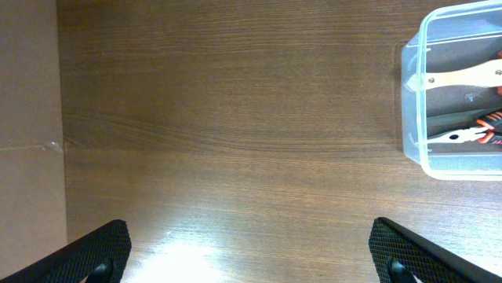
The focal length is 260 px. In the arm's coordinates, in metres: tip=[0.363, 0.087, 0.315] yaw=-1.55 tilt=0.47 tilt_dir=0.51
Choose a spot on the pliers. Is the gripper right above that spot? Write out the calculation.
Pliers: pixel (481, 133)
Where the gripper would land: (298, 154)
Gap right in the image ~ 0.244 m
Gap up in the image ~ 0.037 m
Image right, in the arm's axes = (cos(yaw), sin(yaw)) = (cos(-1.55), sin(-1.55)) = (0.021, -1.000)
Image up, in the arm's axes = (-sin(yaw), cos(yaw)) = (1.000, 0.021)
Move = gap right * image right + gap up * image up = 0.244 * (0.021, -1.000) + 0.037 * (1.000, 0.021) = (0.042, -0.243) m
Goal = tip + move = (0.363, 0.087) + (0.042, -0.243) = (0.405, -0.156) m
Distance to move = sqrt(0.042**2 + (-0.243)**2) = 0.247 m
Lined up (within 0.02 m)? 0.247 >= 0.02, so no
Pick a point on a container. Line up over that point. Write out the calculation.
Container: pixel (456, 42)
Where the gripper would land: (298, 154)
Gap right in the image ~ 0.214 m
Gap up in the image ~ 0.162 m
Image right, in the arm's axes = (cos(yaw), sin(yaw)) = (cos(-1.55), sin(-1.55)) = (0.021, -1.000)
Image up, in the arm's axes = (-sin(yaw), cos(yaw)) = (1.000, 0.021)
Move = gap right * image right + gap up * image up = 0.214 * (0.021, -1.000) + 0.162 * (1.000, 0.021) = (0.166, -0.211) m
Goal = tip + move = (0.363, 0.087) + (0.166, -0.211) = (0.529, -0.124) m
Distance to move = sqrt(0.166**2 + (-0.211)**2) = 0.268 m
Lined up to begin with (within 0.02 m)? 0.268 >= 0.02, so no
